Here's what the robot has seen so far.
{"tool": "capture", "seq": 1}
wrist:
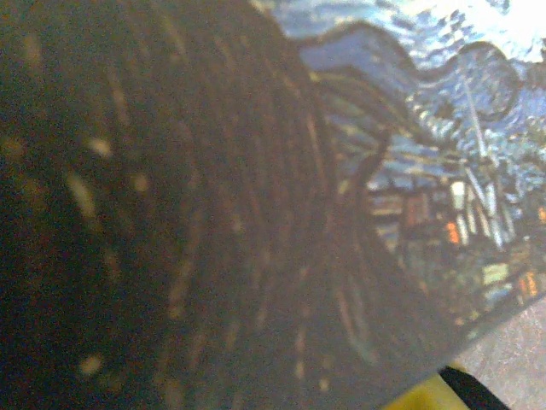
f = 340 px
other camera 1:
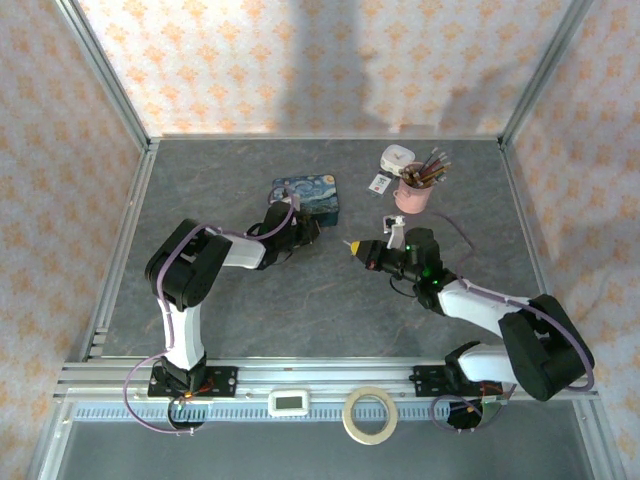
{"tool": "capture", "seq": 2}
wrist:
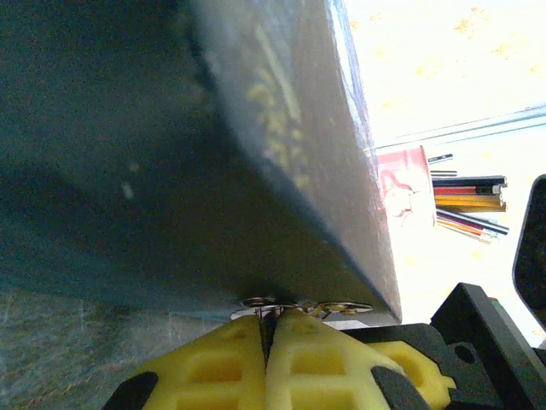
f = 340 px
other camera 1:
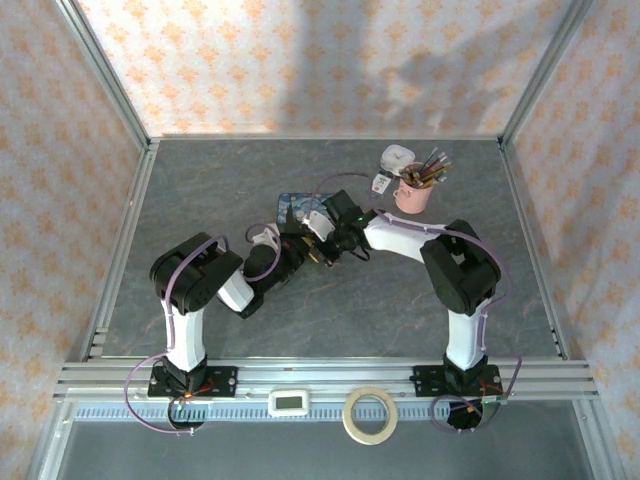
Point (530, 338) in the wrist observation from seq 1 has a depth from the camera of 233 mm.
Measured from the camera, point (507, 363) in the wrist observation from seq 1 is 205 mm away.
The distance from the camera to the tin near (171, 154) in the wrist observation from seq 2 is 37 mm.
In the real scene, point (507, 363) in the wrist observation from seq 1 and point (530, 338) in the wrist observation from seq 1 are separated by 46 mm, point to point.
